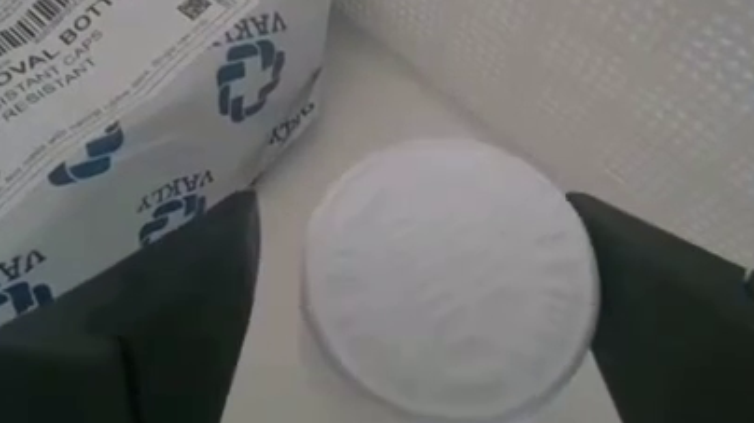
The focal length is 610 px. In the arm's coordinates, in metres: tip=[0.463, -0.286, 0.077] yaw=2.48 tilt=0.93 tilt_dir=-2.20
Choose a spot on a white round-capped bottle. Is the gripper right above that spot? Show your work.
White round-capped bottle: pixel (448, 284)
Where the gripper would land: (415, 236)
Offset right in the image ≈ 0.004 m
Offset up in the image ≈ -0.011 m
Image right, in the arm's axes = (cos(yaw), sin(yaw)) = (cos(2.48), sin(2.48)) = (-0.789, 0.614)
Image up, in the arm's axes = (-sin(yaw), cos(yaw)) = (-0.614, -0.789)
Move = offset right × image right + offset up × image up = 0.004 × (-0.789, 0.614) + (-0.011) × (-0.614, -0.789) = (0.004, 0.011) m
New position = tip + move = (0.463, -0.286) + (0.004, 0.011) = (0.467, -0.275) m
Length of the move = √(0.004² + 0.011²) = 0.012 m
Lined up (within 0.02 m)? 0.012 < 0.02, so yes
